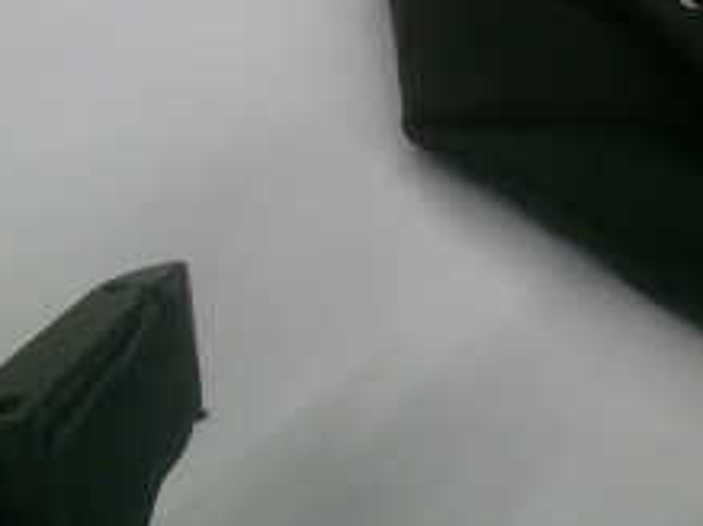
<question>Give the depth of the spot at (33, 219) relative to the camera.
A) 7.9 centimeters B) 16.2 centimeters</question>
<answer>B</answer>
<question>How far is the spot at (396, 501) from me, looking through this camera?
A) 12.6 centimeters B) 6.8 centimeters C) 3.6 centimeters D) 1.9 centimeters</question>
<answer>A</answer>
<question>From where this photo was taken, how far away is the spot at (438, 133)?
A) 8.9 centimeters B) 16.9 centimeters</question>
<answer>B</answer>
<question>How far does the camera sit from the spot at (415, 457)?
A) 6.7 centimeters B) 13.1 centimeters</question>
<answer>B</answer>
<question>What depth would a depth sensor at the camera report for the spot at (75, 476)?
A) 14.4 centimeters B) 6.8 centimeters</question>
<answer>B</answer>
<question>How much distance separates the camera from the spot at (223, 453)?
A) 1.3 centimeters B) 2.8 centimeters C) 6.0 centimeters D) 13.2 centimeters</question>
<answer>D</answer>
<question>Give the 3D distance separating the spot at (223, 453) and the spot at (33, 219).
A) 14.1 centimeters B) 10.1 centimeters C) 7.2 centimeters</question>
<answer>C</answer>
